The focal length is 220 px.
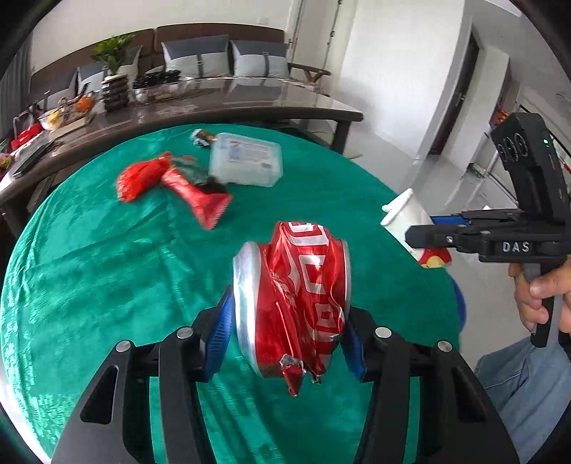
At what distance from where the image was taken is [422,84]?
1.49 metres

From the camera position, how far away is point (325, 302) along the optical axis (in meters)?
0.09

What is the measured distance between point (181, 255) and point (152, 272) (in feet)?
0.11

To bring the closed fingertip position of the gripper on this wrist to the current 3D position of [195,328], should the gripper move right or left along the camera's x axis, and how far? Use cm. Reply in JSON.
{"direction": "left", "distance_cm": 3.6}

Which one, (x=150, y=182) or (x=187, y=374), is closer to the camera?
(x=187, y=374)

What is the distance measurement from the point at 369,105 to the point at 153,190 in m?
2.71

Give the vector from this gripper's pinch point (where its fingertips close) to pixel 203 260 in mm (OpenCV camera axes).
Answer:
(-77, -14, 66)

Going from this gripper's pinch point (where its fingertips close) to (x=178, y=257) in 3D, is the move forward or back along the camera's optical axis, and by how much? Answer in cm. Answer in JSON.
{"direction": "forward", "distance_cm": 6.3}

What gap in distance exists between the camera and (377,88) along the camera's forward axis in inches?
76.31

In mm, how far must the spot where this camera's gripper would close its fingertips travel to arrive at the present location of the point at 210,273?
89

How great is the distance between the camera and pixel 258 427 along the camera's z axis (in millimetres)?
106

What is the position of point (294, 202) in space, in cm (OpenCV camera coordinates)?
(1.2, -4.8, 28.2)

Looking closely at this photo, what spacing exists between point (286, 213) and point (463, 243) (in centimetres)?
19.5

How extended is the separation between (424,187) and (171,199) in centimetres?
187.7

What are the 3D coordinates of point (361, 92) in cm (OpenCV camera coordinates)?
(93.8, -180.4, 213.0)

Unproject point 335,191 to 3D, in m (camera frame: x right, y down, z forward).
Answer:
(0.075, -0.072, 0.319)

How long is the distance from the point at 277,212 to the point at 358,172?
20.9 cm

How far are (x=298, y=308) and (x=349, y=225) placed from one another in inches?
8.00

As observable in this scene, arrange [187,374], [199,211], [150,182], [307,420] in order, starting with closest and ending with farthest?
[187,374] < [307,420] < [199,211] < [150,182]

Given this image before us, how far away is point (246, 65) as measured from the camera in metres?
1.45

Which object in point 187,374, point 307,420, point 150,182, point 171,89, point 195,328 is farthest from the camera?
point 171,89

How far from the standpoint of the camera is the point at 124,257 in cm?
17.9

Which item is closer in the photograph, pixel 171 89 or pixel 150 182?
pixel 150 182

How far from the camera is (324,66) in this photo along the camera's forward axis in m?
2.30

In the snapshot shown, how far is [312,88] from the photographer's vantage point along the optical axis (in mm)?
1512

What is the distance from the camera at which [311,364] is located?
0.08m

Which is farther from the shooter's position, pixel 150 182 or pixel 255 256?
pixel 150 182
